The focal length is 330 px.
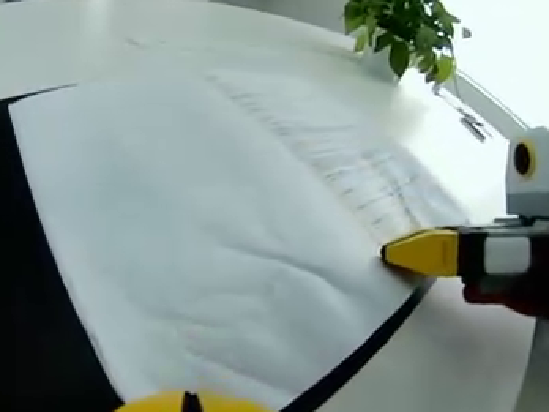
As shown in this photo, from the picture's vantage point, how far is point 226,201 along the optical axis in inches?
7.87

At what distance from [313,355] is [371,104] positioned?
480 millimetres

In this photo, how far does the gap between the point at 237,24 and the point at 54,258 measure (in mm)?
777

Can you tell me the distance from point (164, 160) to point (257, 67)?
1.025 feet

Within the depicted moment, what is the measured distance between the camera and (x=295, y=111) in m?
0.344

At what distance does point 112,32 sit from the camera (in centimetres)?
43.2

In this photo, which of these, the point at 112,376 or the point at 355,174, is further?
the point at 355,174

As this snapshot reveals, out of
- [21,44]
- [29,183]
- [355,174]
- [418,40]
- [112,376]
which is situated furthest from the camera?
[418,40]

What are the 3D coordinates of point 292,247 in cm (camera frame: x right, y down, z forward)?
(1.1, 2.3, 19.0)

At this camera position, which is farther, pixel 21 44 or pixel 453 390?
pixel 21 44

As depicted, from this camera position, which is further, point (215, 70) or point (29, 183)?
point (215, 70)

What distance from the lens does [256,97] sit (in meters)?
0.337

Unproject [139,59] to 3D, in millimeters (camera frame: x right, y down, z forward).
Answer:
(-154, -186, 358)

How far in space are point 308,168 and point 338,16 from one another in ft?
9.145

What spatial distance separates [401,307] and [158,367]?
0.503 feet

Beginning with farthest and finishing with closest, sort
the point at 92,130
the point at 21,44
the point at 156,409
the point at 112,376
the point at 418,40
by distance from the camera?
the point at 418,40, the point at 21,44, the point at 92,130, the point at 112,376, the point at 156,409

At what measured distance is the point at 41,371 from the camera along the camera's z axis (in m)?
0.092

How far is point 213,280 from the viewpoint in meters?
0.155

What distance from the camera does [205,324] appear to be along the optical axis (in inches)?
5.37

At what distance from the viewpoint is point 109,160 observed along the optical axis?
19.4 cm

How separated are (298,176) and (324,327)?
0.121 meters

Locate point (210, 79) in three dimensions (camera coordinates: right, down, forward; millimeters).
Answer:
(-62, -137, 337)

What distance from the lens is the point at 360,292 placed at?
183 millimetres
